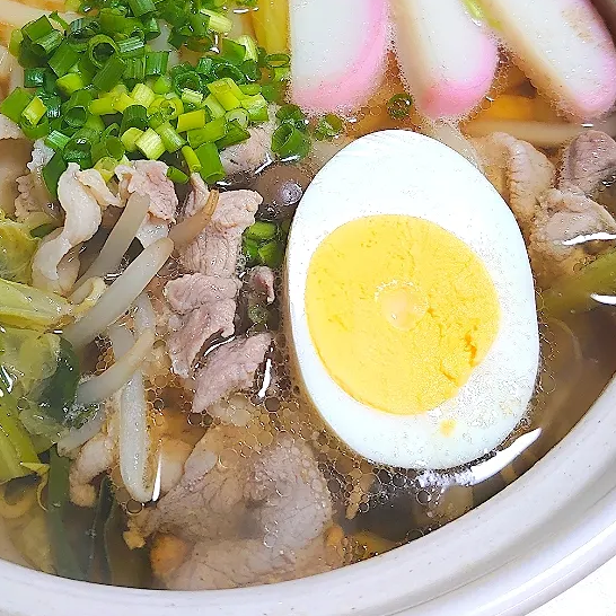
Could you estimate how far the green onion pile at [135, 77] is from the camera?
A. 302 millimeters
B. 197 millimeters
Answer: B
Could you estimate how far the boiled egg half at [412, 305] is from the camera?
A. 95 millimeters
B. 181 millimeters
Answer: B
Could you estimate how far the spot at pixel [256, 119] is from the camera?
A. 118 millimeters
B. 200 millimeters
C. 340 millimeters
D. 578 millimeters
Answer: B
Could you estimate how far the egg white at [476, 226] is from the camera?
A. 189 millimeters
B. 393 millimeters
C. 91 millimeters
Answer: A
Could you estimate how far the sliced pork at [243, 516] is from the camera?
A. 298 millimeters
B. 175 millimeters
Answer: B
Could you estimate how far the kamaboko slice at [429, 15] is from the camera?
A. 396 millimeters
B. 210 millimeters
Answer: B
